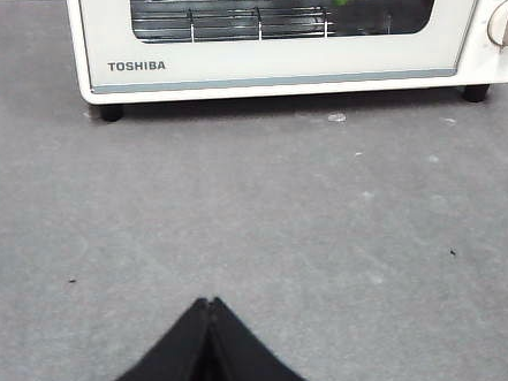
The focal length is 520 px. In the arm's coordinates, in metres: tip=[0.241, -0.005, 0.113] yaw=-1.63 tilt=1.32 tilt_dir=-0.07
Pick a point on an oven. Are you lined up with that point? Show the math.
Oven: at (182, 16)
Spot straight below the gripper: below the picture
Offset right in the picture ≈ -0.017 m
Offset up in the picture ≈ 0.294 m
Picture right, in the arm's axes = (cos(yaw), sin(yaw)) = (cos(-1.63), sin(-1.63)) = (-0.059, -0.998)
Picture up, in the arm's axes = (-sin(yaw), cos(yaw)) = (0.998, -0.059)
Move = offset right × picture right + offset up × picture up = -0.017 × (-0.059, -0.998) + 0.294 × (0.998, -0.059) = (0.294, 0.000) m
Target = tip + move = (0.241, -0.005) + (0.294, 0.000) = (0.535, -0.005) m
Length of the move = √(0.294² + 0.000²) = 0.294 m
Lined up (within 0.02 m)? 0.294 ≥ 0.02, so no
